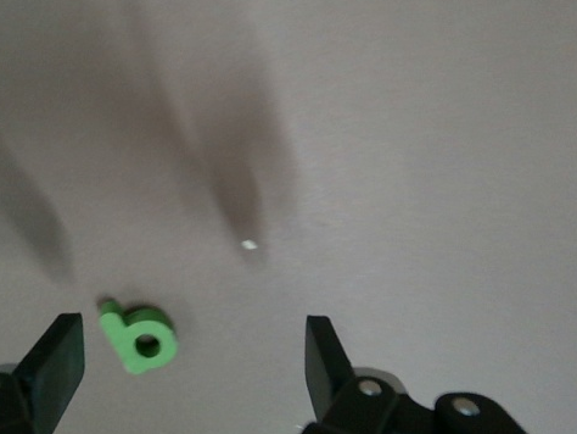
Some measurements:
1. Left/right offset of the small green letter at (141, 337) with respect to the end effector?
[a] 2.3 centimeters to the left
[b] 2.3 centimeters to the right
a
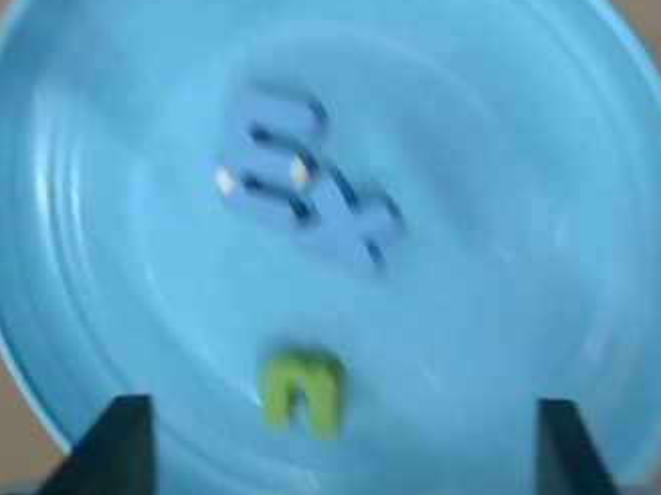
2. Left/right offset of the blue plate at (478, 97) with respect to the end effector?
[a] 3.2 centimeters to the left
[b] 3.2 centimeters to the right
b
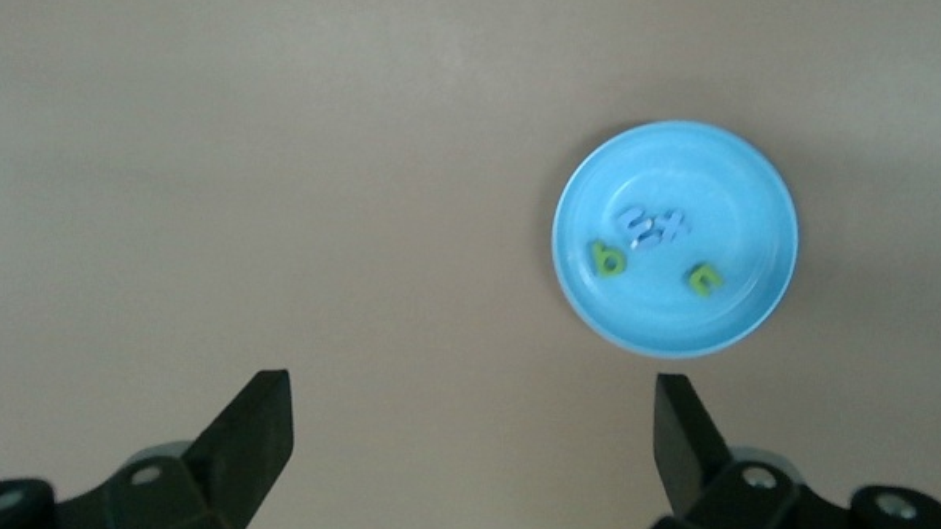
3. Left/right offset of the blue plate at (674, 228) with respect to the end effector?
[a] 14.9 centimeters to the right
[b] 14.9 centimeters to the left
a
